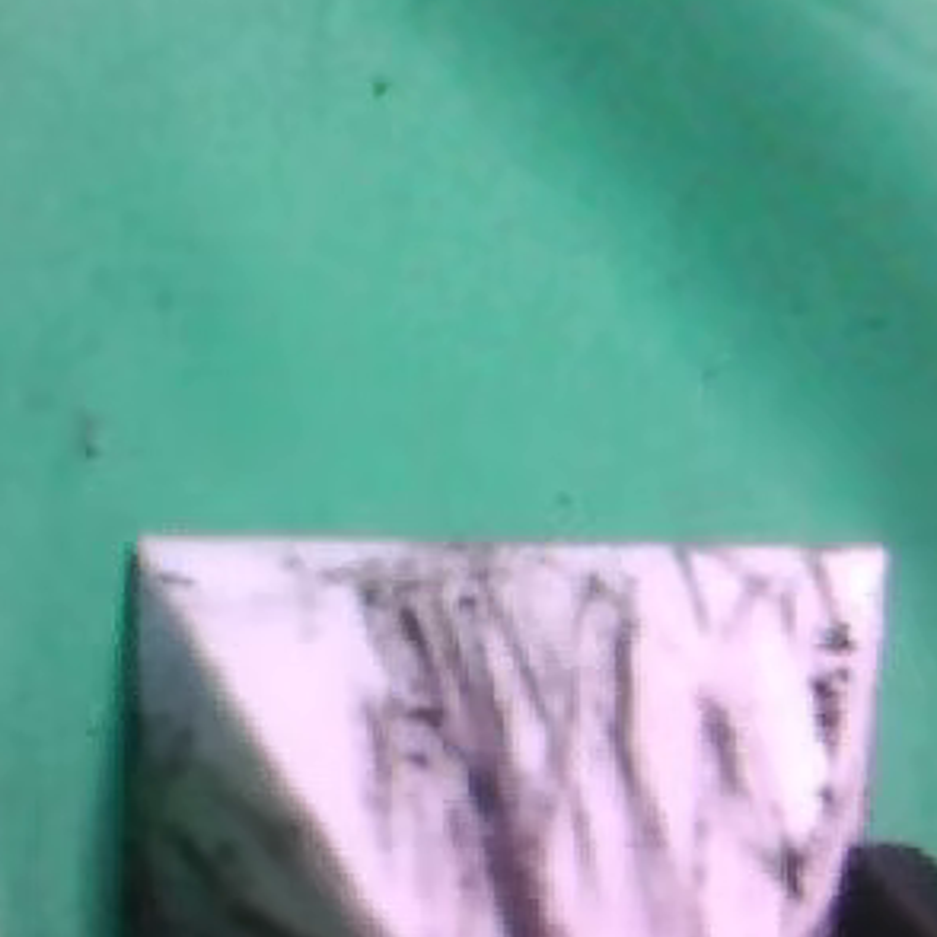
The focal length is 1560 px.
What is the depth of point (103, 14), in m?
0.112
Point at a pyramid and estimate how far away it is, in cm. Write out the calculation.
Location: (495, 820)
Edge pixels: (125, 915), (826, 930)
Size in pixels = √((826 − 125)² + (930 − 915)²) = 701 px
True size ≈ 5.1 cm
Depth = focal length × true size ÷ size in pixels = 1560 × 5.1 ÷ 701 = 11.3 cm
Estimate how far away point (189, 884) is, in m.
0.111
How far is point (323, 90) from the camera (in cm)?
11.4
